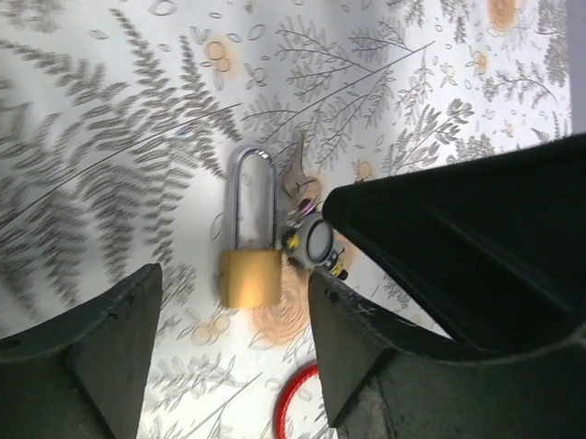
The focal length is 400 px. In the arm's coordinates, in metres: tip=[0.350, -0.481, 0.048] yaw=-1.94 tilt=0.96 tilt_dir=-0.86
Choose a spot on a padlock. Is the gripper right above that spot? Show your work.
Padlock: at (251, 260)
Where the gripper would land: (196, 262)
Gap right in the picture ~ 0.022 m
Gap up in the picture ~ 0.000 m
Picture right, in the arm's axes = (cos(yaw), sin(yaw)) = (cos(-1.94), sin(-1.94)) = (-0.361, -0.933)
Picture up, in the arm's axes = (-sin(yaw), cos(yaw)) = (0.933, -0.361)
Move = gap right * picture right + gap up * picture up = 0.022 * (-0.361, -0.933) + 0.000 * (0.933, -0.361) = (-0.008, -0.021) m
New position = tip + move = (0.350, -0.481) + (-0.008, -0.021) = (0.342, -0.502) m
Length of the move = sqrt((-0.008)**2 + (-0.021)**2) = 0.022 m
Lined up (within 0.02 m)? 0.022 >= 0.02, so no
